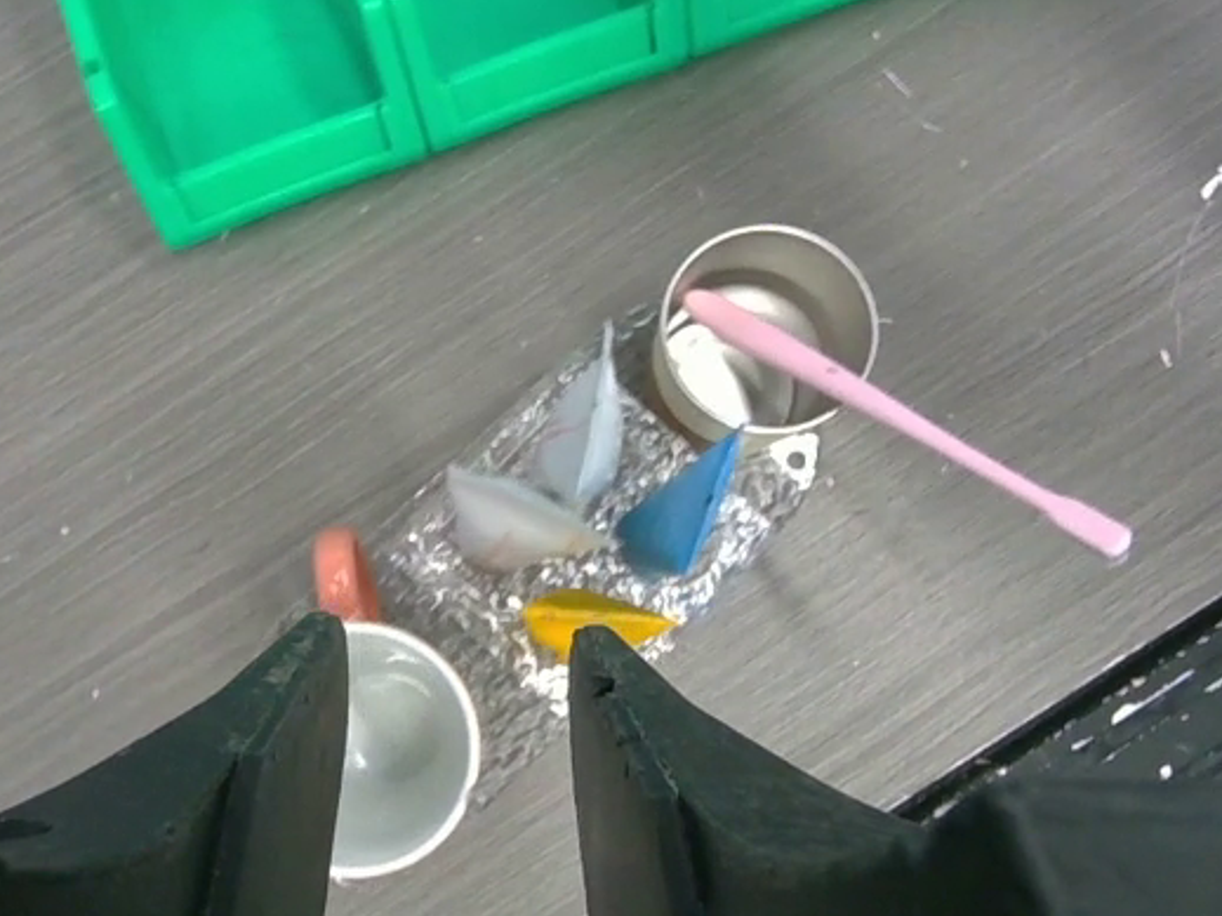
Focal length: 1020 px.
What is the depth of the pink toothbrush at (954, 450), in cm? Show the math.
Real span ≈ 17.9 cm
Opposite edges: (683, 296), (1129, 550)
Span in the image = √((1129 - 683)² + (550 - 296)²) = 513 px
Distance from the camera = focal length × real span / span in the image = 1020 × 17.9 / 513 = 35.6 cm
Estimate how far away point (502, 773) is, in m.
0.41
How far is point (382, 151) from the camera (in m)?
0.43
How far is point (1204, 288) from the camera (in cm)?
44.7
